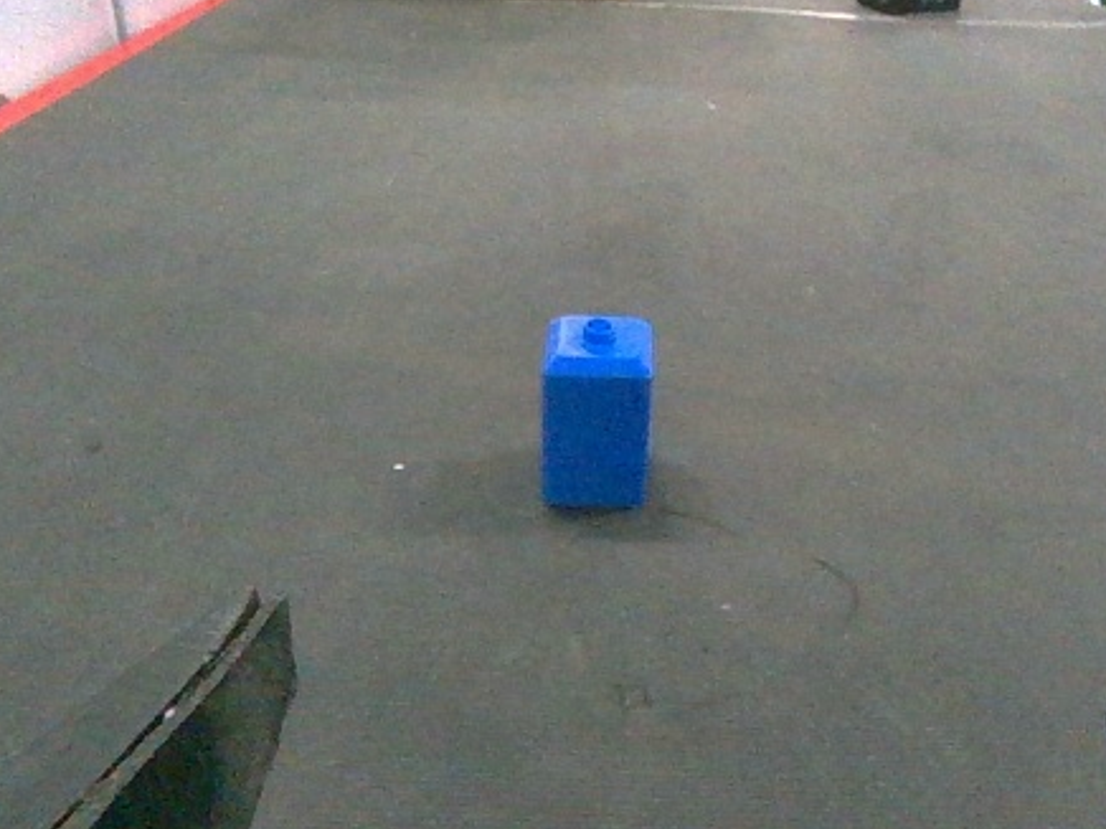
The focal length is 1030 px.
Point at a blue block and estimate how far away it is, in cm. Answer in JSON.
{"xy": [597, 356], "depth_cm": 42.2}
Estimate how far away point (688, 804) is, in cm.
32.7
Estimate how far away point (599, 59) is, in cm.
117.3
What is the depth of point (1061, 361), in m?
0.592
